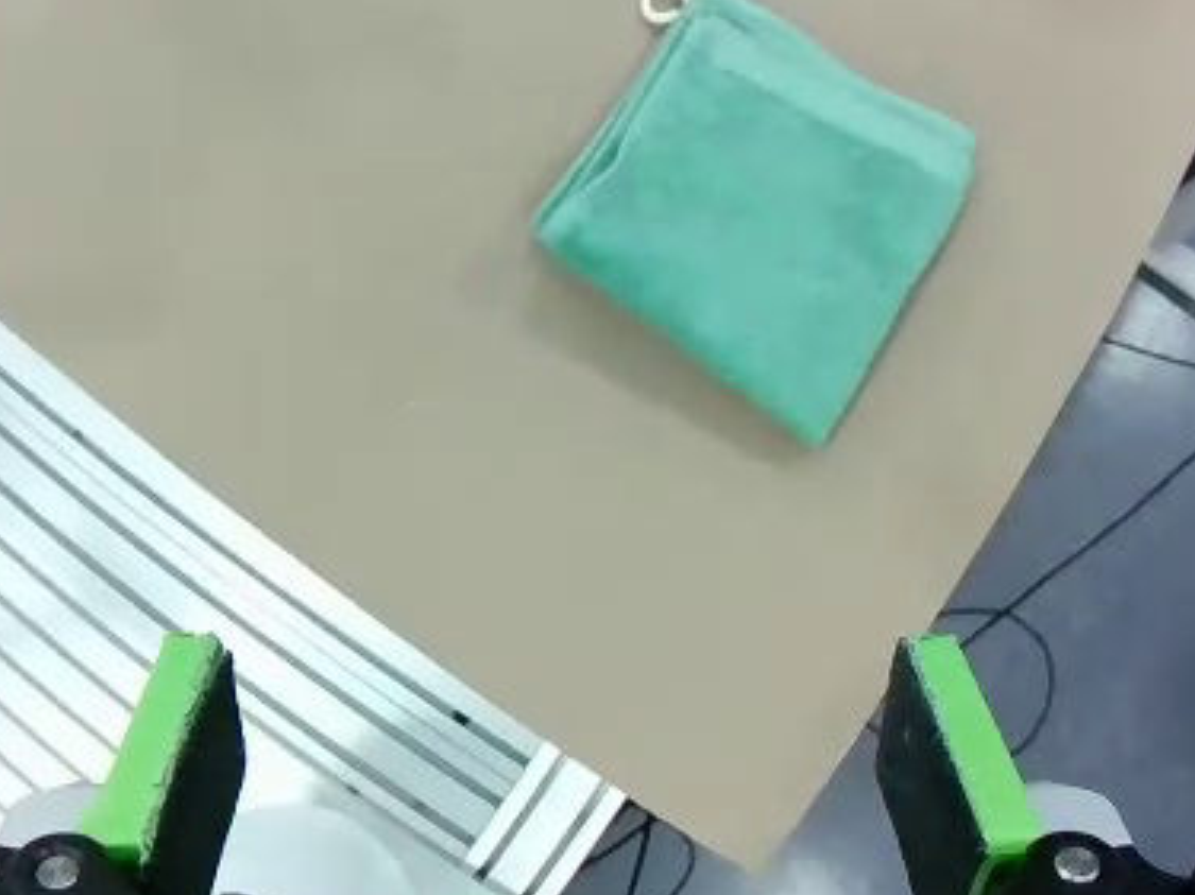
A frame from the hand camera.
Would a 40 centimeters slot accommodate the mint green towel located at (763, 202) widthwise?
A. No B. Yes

B

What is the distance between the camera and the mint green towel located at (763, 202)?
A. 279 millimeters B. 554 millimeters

B

